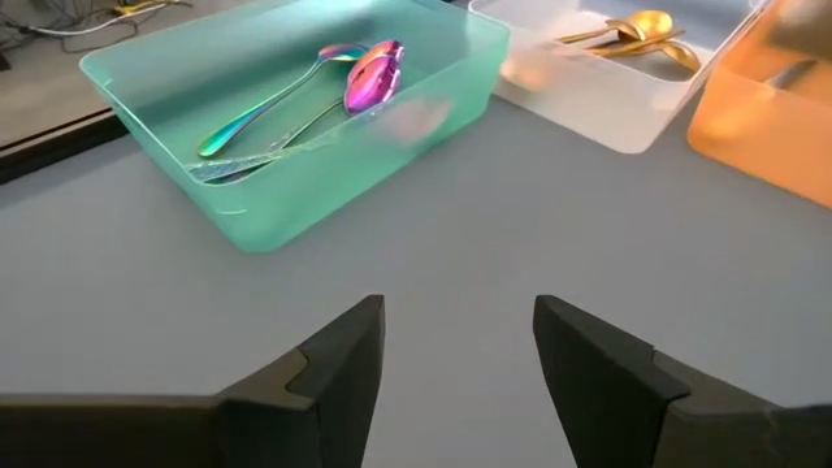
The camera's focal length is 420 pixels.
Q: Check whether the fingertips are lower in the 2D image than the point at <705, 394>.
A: no
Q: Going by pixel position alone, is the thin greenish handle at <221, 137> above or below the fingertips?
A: above
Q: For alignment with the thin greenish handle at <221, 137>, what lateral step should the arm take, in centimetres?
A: left: 16.2 centimetres
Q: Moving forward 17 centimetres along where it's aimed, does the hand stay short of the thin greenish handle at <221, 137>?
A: yes
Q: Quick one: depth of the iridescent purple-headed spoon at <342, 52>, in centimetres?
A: 38.4 centimetres
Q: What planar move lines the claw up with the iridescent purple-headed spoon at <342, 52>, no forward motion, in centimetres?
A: left: 8.2 centimetres, then up: 8.4 centimetres
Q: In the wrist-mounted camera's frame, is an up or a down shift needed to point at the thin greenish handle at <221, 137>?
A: up
